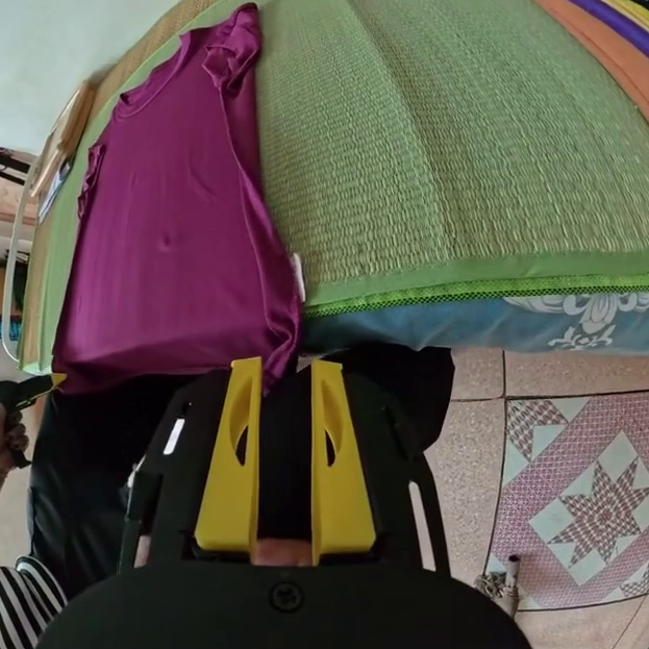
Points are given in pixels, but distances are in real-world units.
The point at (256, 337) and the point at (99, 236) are forty centimetres apart.
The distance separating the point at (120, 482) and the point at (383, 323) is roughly forty-four centimetres.
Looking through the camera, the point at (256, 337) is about twenty-three centimetres away.
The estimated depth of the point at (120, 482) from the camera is thirty-three centimetres.
